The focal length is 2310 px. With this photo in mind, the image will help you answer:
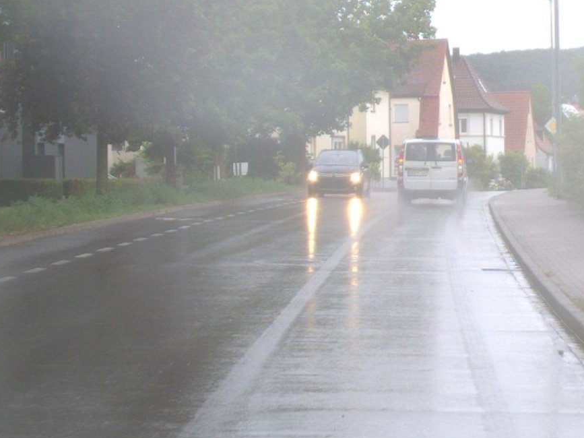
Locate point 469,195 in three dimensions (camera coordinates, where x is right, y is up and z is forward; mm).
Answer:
(4805, 642, 62217)

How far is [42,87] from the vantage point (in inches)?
2062

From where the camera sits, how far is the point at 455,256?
62278mm

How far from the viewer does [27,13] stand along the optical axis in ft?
109

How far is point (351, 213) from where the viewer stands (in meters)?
77.0

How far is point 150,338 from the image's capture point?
52.7 metres

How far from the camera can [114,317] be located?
52.5 m

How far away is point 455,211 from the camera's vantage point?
62.3m

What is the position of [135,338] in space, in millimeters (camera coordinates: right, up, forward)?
(-3559, -2711, 52879)

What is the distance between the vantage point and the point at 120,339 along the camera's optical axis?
5275cm

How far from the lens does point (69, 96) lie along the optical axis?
173 feet

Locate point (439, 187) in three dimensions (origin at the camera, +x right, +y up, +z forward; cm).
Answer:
(399, 85, 6226)
